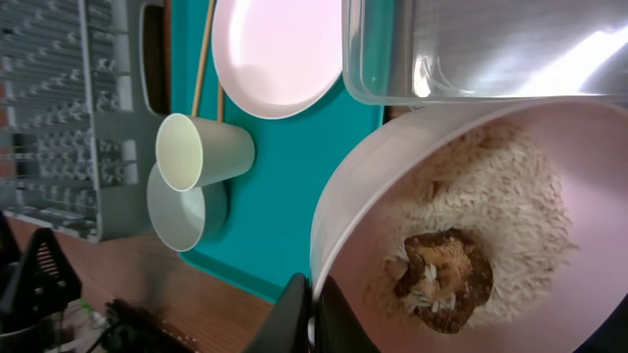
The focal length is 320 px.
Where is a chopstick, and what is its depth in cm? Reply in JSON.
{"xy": [199, 81], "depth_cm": 41.0}
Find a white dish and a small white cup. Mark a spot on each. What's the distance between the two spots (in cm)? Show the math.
White dish: pixel (188, 212), depth ≈ 44.6 cm
Small white cup: pixel (206, 147), depth ≈ 29.9 cm
Difference in the image plane ≈ 10.7 cm
Depth difference = 44.6 - 29.9 = 14.7 cm
Straight-line distance = sqrt(difference in the image plane^2 + depth difference^2) = sqrt(10.7^2 + 14.7^2) = 18.2 cm
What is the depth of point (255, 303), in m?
0.398
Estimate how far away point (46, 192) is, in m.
0.698
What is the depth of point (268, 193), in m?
0.368
